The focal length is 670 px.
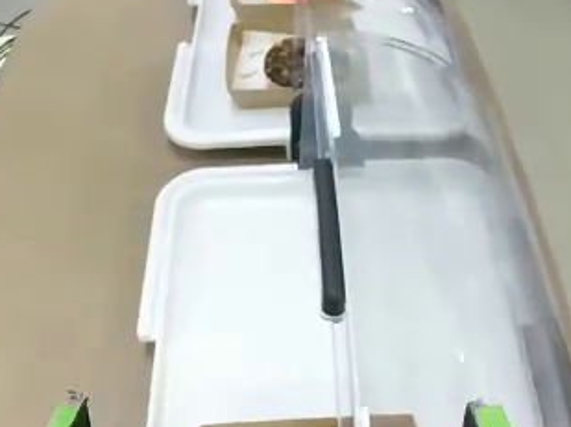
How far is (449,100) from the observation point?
449 mm

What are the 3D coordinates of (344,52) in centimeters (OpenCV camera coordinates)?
(4.1, -11.0, 44.8)

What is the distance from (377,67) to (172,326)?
24.8 centimetres

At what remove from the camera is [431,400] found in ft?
1.475

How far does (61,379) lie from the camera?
0.492m

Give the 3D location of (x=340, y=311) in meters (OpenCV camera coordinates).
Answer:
(0.025, 0.043, 0.294)

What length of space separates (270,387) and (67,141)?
36.8cm

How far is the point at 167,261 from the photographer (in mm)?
535

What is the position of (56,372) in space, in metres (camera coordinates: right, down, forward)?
(-0.180, 0.125, 0.495)

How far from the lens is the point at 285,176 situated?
59.7 centimetres

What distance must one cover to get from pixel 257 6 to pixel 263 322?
0.435m

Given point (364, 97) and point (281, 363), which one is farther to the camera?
point (281, 363)

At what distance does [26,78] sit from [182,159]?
0.277 m

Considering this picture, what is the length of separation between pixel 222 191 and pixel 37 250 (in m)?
0.179

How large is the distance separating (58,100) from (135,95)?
95mm

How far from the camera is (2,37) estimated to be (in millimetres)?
1087

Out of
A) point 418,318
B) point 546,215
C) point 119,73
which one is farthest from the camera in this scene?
point 546,215

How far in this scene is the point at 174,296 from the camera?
20.82 inches

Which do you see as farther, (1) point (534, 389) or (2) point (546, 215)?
(2) point (546, 215)

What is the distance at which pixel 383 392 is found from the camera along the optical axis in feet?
1.489

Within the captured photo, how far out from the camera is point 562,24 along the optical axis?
2406 mm

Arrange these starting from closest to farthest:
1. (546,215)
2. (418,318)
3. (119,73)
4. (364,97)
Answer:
1. (364,97)
2. (418,318)
3. (119,73)
4. (546,215)

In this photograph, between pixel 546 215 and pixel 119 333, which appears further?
pixel 546 215
